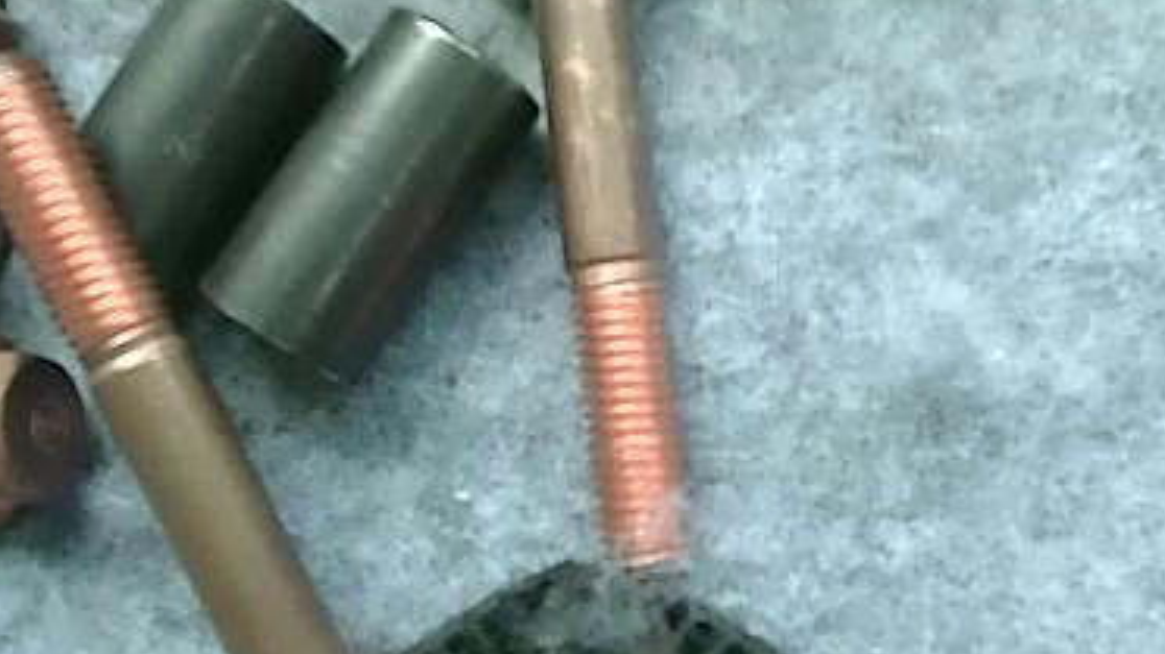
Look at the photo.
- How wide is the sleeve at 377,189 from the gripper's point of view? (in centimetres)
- 1.8 centimetres
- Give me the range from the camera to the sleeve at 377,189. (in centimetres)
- 13.6 centimetres
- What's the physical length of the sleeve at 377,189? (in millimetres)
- 34 millimetres
